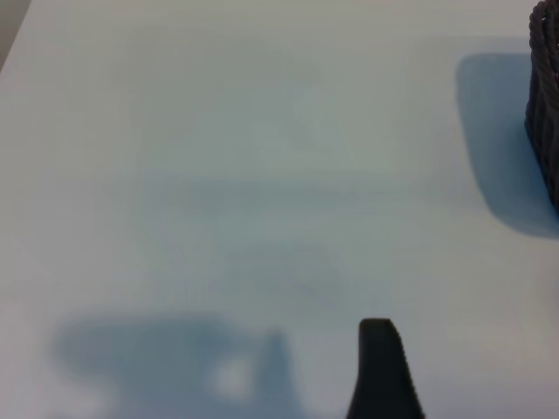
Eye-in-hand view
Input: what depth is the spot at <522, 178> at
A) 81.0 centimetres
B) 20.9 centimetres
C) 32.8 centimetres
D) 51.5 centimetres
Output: C
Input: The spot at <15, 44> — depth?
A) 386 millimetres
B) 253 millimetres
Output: A
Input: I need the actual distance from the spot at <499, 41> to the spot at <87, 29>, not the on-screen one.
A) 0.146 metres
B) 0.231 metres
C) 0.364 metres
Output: C
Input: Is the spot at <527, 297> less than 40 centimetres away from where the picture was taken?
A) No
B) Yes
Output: B
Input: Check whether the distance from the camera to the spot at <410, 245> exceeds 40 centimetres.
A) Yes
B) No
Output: B
